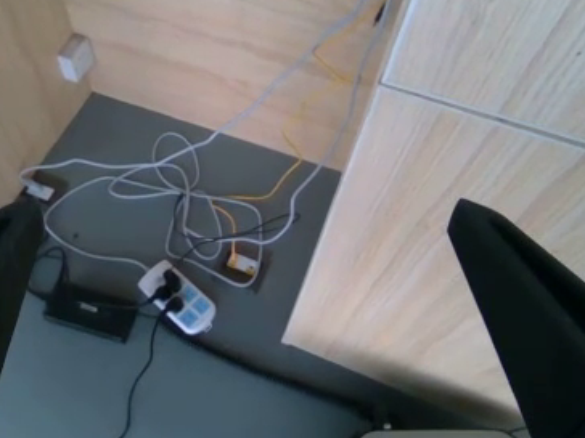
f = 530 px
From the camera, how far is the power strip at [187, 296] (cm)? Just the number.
105.5
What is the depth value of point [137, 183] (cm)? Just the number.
116.9
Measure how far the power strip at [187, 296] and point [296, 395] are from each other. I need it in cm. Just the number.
28.3
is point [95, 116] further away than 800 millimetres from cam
Yes.
